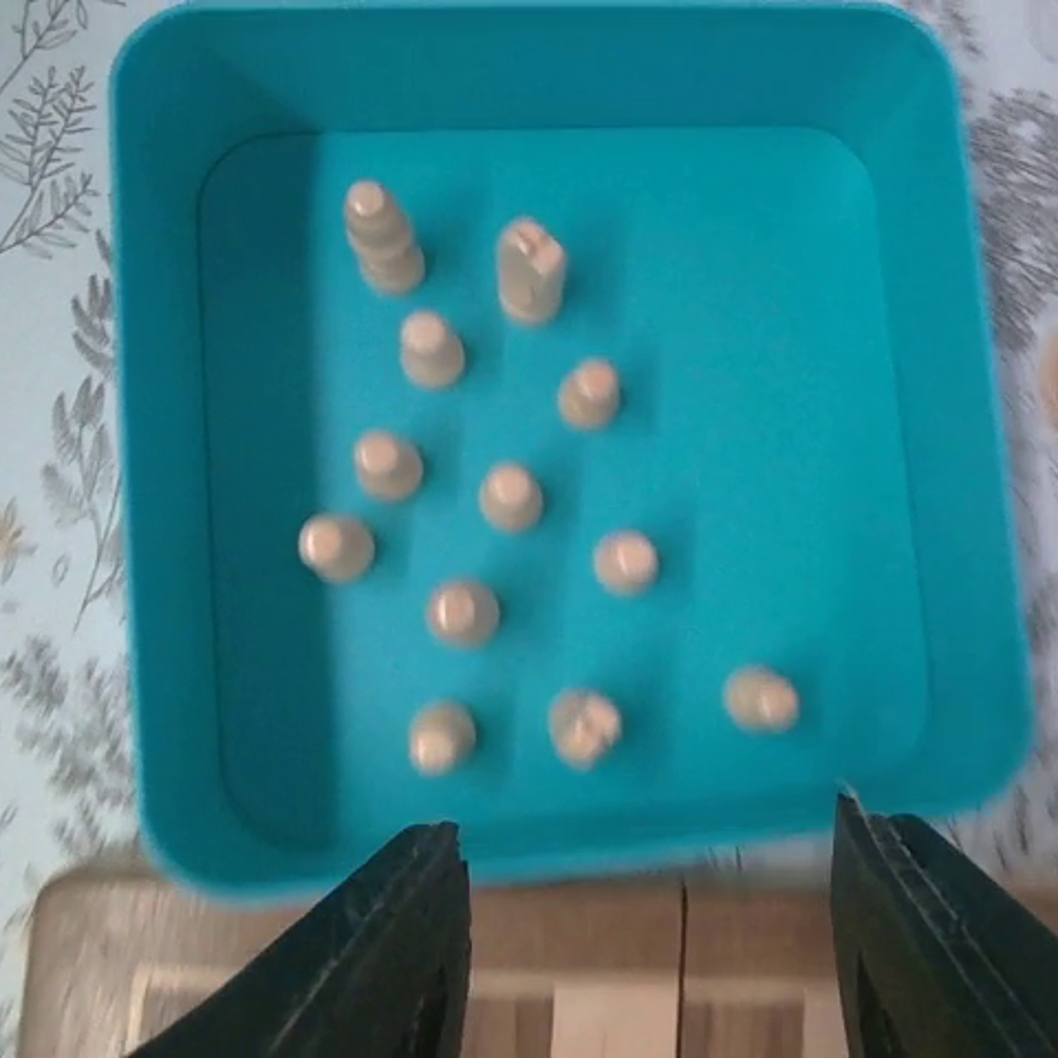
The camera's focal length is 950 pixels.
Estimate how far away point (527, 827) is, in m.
0.24
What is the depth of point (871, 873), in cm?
8.5
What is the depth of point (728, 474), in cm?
25.5
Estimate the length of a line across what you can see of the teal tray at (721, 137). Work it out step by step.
Real size ≈ 18.5 cm
Edge pixels: (127, 458), (996, 400)
Apparent size = √((996 - 127)² + (458 - 400)²) = 871 px
